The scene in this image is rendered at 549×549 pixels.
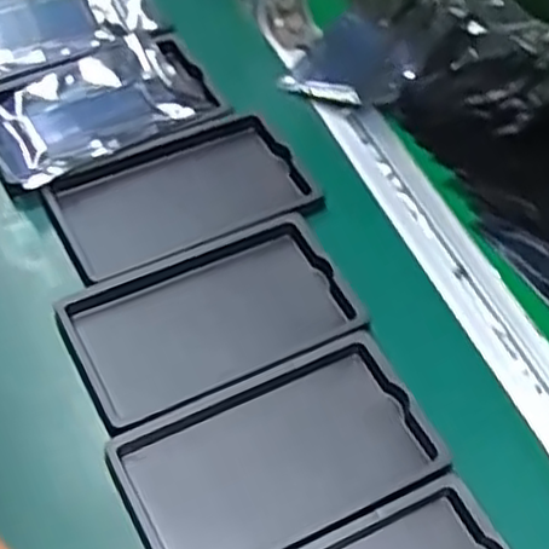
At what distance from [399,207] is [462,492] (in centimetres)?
20.6

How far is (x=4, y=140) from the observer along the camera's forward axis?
55.0 centimetres

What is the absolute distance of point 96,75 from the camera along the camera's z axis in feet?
1.940

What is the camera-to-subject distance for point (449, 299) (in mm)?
523

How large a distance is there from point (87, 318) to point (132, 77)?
198mm

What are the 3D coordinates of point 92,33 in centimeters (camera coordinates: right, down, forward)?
(-13.3, -17.2, 62.8)

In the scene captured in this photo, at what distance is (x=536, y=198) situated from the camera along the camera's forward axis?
0.533 meters

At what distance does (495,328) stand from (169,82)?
0.920ft

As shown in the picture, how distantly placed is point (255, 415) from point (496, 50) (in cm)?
31.6

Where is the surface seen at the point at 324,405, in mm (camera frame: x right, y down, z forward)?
(27, 71, 442)

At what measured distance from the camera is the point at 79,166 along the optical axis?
1.747 feet

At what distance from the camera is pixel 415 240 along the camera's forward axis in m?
0.540

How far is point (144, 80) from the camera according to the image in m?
0.597

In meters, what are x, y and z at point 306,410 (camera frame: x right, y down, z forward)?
(0.017, 0.074, 0.440)

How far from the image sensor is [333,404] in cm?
44.3

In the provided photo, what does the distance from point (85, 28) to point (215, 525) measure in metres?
0.398

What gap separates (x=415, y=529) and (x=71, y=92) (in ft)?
1.210

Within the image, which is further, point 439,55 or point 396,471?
point 439,55

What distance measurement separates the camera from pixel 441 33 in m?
0.619
